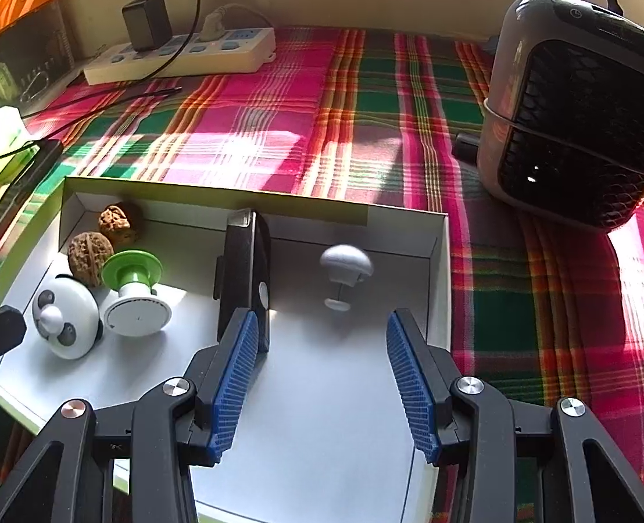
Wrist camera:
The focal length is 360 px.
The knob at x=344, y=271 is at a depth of 16 centimeters.
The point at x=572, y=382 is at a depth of 14 centimeters.
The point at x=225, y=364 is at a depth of 9 centimeters.
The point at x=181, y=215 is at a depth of 20 centimeters.
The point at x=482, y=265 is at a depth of 18 centimeters.
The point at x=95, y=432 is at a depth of 7 centimeters.
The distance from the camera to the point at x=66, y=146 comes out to 28 centimeters.
